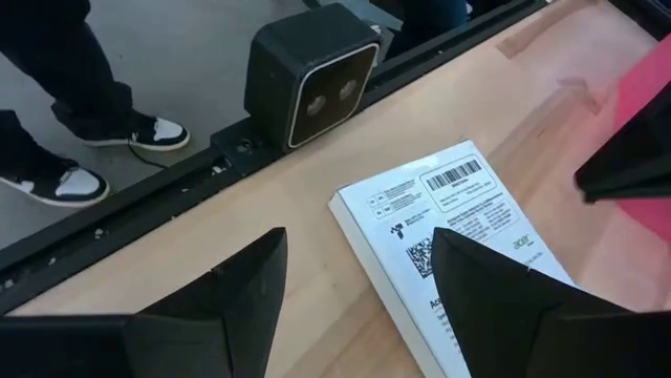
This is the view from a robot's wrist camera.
Prompt: Is the surface at (641, 251) in excess of 30 cm from the lens?
Response: no

Prompt: Guess how far the surface at (201, 197) is from the lens.
Response: about 13.6 cm

Prompt: between the surface at (431, 44) and the surface at (125, 48) which is further from camera
Response: the surface at (125, 48)

Prompt: From this vantage point, how far off is the surface at (511, 140)?
Response: about 21.2 cm

Prompt: Is the surface at (654, 111) more than 7 cm from where the picture was taken?
Response: yes

Prompt: What is the depth value of the surface at (448, 130)?
Response: about 19.9 cm

